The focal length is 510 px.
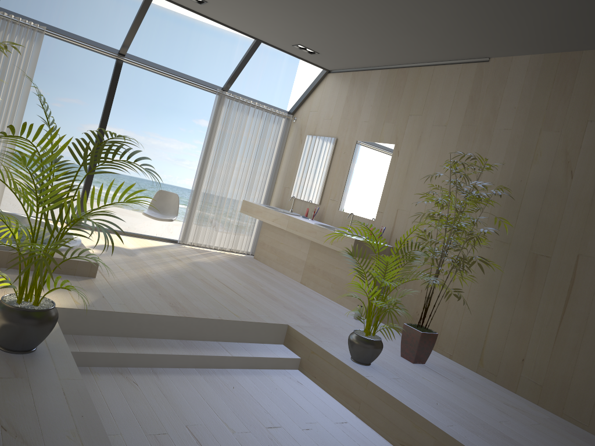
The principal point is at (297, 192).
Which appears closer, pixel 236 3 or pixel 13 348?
pixel 13 348

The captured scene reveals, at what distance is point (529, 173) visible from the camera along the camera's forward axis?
14.0ft

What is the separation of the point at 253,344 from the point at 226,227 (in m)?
3.13

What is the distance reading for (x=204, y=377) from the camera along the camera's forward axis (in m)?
3.43

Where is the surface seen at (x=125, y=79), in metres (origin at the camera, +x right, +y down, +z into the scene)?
(-5.31, -3.48, 15.85)

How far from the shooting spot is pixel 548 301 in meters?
3.92

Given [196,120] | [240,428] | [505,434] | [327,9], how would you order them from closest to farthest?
[240,428] < [505,434] < [327,9] < [196,120]

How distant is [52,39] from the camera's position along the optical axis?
48.4ft

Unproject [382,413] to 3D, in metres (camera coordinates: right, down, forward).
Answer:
(0.54, 1.40, 3.26)

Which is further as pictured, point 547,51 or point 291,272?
point 291,272

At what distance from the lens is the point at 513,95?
4.54 m

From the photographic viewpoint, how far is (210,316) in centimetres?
390

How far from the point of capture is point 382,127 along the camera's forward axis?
5.84 metres

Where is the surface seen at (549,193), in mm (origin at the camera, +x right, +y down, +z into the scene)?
(2007, 12, 4089)

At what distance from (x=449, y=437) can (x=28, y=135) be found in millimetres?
2651

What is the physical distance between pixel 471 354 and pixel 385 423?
4.77 ft

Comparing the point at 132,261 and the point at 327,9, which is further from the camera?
the point at 132,261

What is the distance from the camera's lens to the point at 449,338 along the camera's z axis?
4560mm

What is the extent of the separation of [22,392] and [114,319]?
132 centimetres

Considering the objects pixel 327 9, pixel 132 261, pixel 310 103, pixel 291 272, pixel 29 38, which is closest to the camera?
pixel 327 9

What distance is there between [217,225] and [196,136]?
1034 cm

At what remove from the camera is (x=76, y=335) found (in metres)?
3.33

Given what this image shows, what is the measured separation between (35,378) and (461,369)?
327 cm
